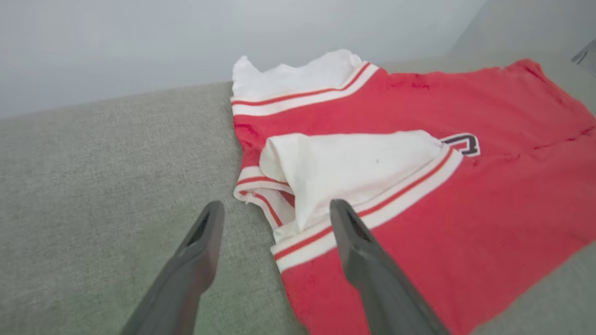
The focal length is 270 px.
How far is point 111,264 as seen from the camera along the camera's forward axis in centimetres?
14.9

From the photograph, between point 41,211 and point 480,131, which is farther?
point 480,131

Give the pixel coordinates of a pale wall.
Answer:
(148, 33)

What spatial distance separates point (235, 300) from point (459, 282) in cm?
13.8

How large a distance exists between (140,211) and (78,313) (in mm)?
64

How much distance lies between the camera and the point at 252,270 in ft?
0.538

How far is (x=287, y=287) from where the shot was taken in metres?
0.162

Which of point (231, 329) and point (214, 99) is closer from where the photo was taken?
point (231, 329)

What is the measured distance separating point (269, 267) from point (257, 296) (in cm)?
1.9

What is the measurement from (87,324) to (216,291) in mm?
70

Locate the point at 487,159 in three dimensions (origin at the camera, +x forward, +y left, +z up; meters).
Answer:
(0.242, -0.163, 0.007)

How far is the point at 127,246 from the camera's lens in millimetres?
156

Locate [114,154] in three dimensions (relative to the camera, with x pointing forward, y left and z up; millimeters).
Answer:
(185, 134, 9)

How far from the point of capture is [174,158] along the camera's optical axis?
193mm

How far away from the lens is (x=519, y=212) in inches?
8.48

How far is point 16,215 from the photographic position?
0.151m

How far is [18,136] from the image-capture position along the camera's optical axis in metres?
0.179
